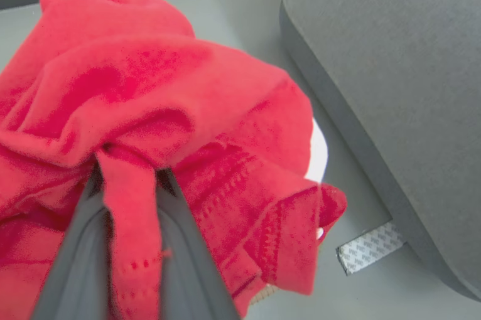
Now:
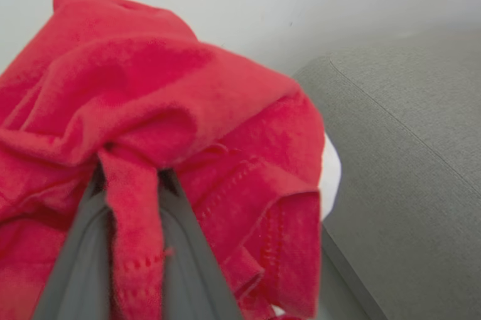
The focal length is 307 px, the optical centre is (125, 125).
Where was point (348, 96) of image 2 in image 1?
out of view
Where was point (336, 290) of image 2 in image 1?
[346, 177]
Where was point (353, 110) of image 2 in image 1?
out of view
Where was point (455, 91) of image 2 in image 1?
out of view
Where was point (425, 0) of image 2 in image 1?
out of view
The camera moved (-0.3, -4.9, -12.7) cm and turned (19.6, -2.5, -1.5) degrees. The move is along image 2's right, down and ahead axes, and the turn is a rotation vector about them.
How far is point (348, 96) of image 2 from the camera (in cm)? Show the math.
In image 1: out of view, so can't triangulate
Estimated depth ≈ 49.0 cm
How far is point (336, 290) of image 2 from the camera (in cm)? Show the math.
In image 1: (346, 177)
Lens distortion: too large to triangulate
Estimated depth ≈ 56.8 cm
